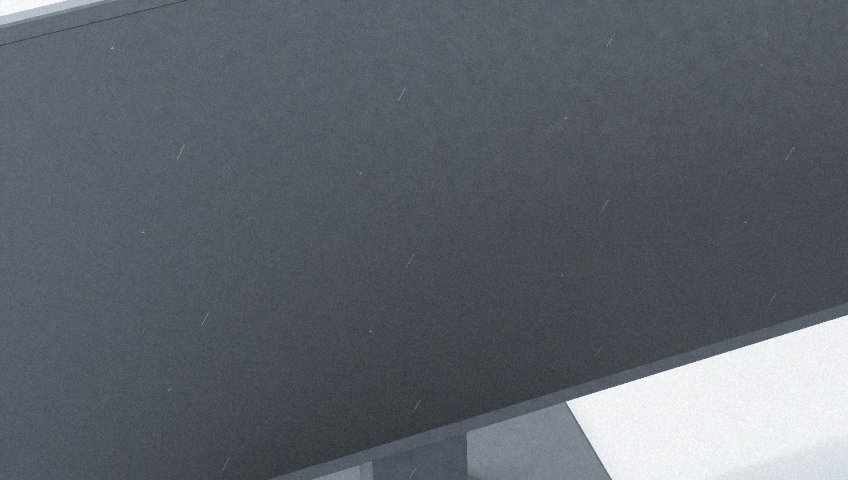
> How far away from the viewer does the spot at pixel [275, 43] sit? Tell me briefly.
The spot at pixel [275, 43] sits about 88.5 centimetres away.
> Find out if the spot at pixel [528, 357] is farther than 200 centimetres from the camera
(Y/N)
N.
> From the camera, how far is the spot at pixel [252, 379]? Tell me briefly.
About 101.4 centimetres from the camera.
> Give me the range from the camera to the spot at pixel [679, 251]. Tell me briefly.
Around 106.9 centimetres.
